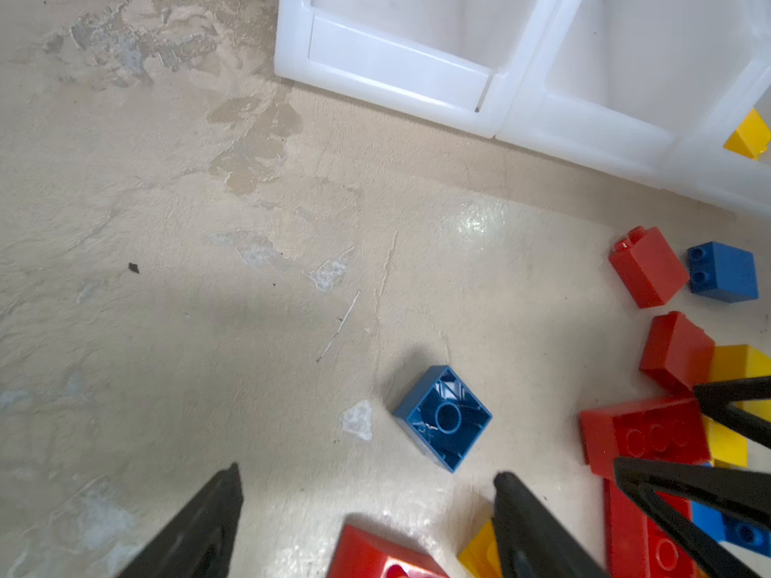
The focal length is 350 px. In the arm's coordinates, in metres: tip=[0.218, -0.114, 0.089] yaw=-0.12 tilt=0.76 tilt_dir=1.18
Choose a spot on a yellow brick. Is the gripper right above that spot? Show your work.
Yellow brick: at (478, 557)
Going straight down, the gripper lands at: (322, 452)
Offset right in the image ≈ 0.076 m
Offset up in the image ≈ -0.046 m
Image right, in the arm's axes = (cos(yaw), sin(yaw)) = (cos(-0.12), sin(-0.12)) = (0.993, -0.120)
Image up, in the arm's axes = (-sin(yaw), cos(yaw)) = (0.120, 0.993)
Move = offset right * image right + offset up * image up = 0.076 * (0.993, -0.120) + (-0.046) * (0.120, 0.993) = (0.070, -0.055) m
Goal = tip + move = (0.218, -0.114) + (0.070, -0.055) = (0.288, -0.169) m
Length of the move = sqrt(0.070^2 + (-0.055)^2) = 0.089 m
Lined up (within 0.02 m)? 0.089 >= 0.02, so no
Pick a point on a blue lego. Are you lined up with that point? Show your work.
Blue lego: at (720, 266)
Going straight down, the gripper lands at: (322, 452)
Offset right in the image ≈ 0.265 m
Offset up in the image ≈ 0.102 m
Image right, in the arm's axes = (cos(yaw), sin(yaw)) = (cos(-0.12), sin(-0.12)) = (0.993, -0.120)
Image up, in the arm's axes = (-sin(yaw), cos(yaw)) = (0.120, 0.993)
Move = offset right * image right + offset up * image up = 0.265 * (0.993, -0.120) + 0.102 * (0.120, 0.993) = (0.275, 0.069) m
Goal = tip + move = (0.218, -0.114) + (0.275, 0.069) = (0.493, -0.045) m
Length of the move = sqrt(0.275^2 + 0.069^2) = 0.284 m
Lined up (within 0.02 m)? 0.284 >= 0.02, so no
